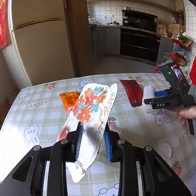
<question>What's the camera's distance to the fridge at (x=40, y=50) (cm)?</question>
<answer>It's about 46.5 cm away.</answer>
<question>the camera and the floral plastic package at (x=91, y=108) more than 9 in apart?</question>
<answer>No.</answer>
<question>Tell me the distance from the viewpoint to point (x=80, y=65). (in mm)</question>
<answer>Somewhere near 922 mm.</answer>
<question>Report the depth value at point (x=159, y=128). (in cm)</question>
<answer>Depth: 24.7 cm.</answer>
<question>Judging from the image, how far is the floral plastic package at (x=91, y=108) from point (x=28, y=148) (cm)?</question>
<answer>Somewhere around 26.3 cm.</answer>
